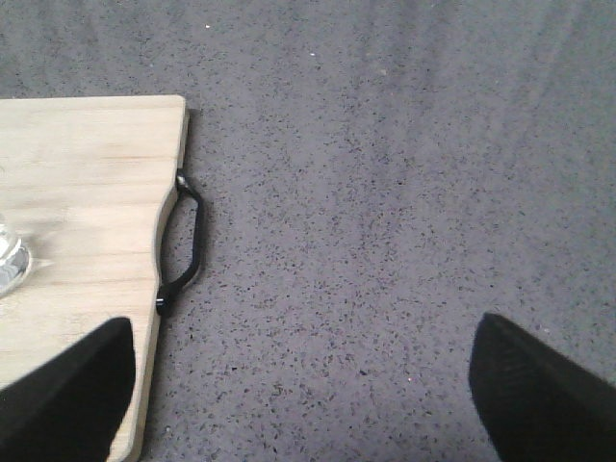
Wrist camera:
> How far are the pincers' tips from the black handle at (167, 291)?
185mm
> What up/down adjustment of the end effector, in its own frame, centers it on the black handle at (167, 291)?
down by 67mm
